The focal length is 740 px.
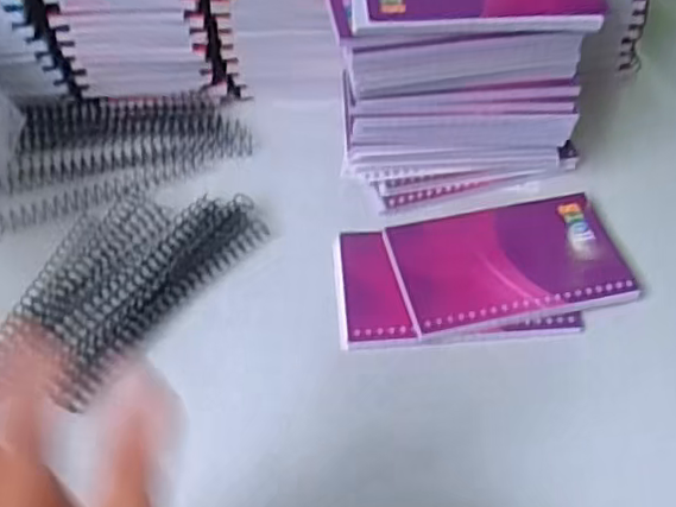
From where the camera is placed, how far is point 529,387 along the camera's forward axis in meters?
0.385

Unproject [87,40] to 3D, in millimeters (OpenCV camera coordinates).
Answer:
(-156, -131, 487)

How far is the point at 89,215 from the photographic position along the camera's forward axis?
467 millimetres

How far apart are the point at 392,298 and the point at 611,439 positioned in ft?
0.457

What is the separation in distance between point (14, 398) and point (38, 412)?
0.017 metres

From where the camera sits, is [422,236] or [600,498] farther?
[422,236]

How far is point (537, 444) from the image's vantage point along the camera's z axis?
0.364m

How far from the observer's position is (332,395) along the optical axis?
0.386 meters

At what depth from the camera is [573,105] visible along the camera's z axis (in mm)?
438

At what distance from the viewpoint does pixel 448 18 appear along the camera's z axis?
1.333ft

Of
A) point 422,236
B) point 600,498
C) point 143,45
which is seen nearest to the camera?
point 600,498

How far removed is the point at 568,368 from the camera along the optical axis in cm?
39.4

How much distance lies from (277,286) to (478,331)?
0.119m

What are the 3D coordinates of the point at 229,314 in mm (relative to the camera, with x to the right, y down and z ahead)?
(-61, 35, 424)

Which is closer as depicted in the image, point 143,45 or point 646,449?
point 646,449

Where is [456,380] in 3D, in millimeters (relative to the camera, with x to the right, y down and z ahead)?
(63, 68, 387)

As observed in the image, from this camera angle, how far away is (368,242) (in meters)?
0.444

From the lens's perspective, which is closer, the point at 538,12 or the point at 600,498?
the point at 600,498

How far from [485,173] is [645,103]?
145 millimetres

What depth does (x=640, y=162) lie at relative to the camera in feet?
1.604

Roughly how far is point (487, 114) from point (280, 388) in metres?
0.203

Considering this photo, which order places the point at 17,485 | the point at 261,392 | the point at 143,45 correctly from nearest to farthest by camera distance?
the point at 17,485 < the point at 261,392 < the point at 143,45
